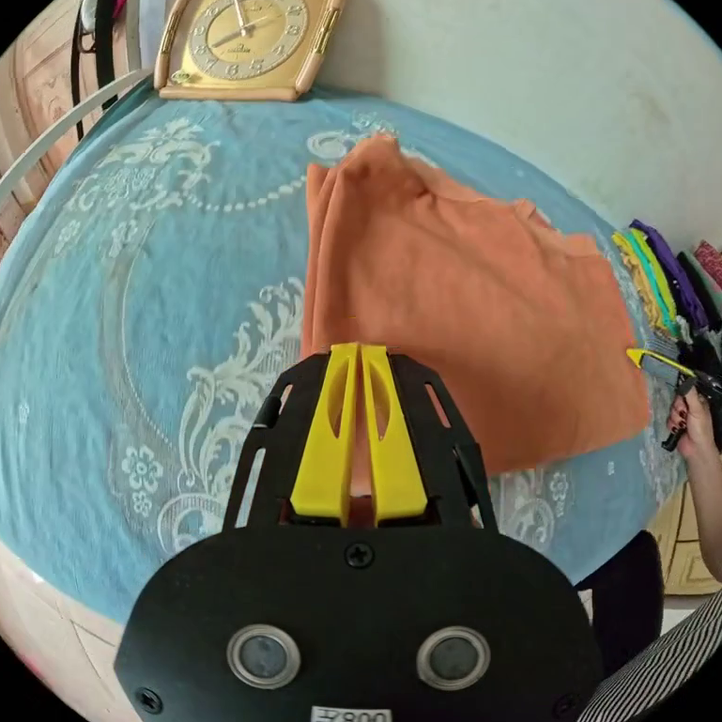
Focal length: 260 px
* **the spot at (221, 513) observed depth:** 20.0 centimetres.
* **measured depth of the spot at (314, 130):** 41.2 centimetres.
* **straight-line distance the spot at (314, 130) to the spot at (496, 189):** 42.5 centimetres.
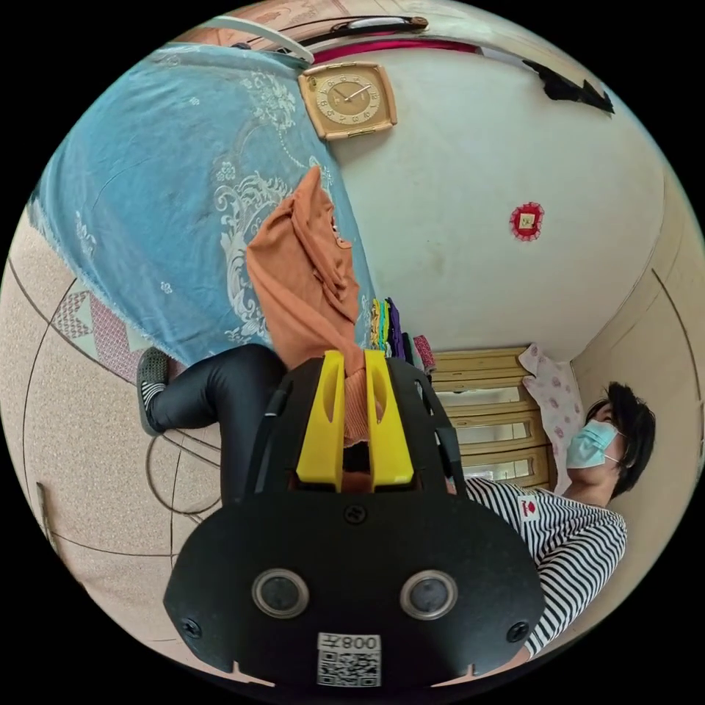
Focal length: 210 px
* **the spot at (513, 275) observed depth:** 141.8 centimetres.
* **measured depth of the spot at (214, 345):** 39.6 centimetres.
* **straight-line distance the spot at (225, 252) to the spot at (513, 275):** 204.1 centimetres.
